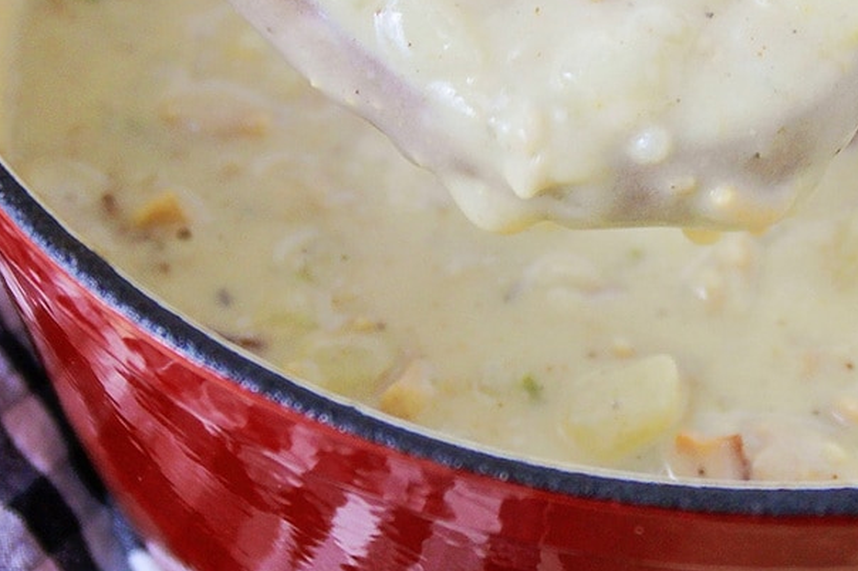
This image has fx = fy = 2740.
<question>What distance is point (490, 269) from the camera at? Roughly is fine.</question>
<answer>About 38 cm.</answer>
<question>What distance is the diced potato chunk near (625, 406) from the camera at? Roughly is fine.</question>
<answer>About 36 cm.</answer>
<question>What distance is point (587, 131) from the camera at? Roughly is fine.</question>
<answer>About 32 cm.</answer>
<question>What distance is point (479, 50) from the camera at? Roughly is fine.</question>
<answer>About 32 cm.</answer>
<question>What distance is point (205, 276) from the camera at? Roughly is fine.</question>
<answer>About 37 cm.</answer>
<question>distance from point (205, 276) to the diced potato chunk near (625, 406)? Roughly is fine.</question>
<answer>I get 6 cm.</answer>
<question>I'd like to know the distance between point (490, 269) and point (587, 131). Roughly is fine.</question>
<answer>Straight line: 6 cm.</answer>
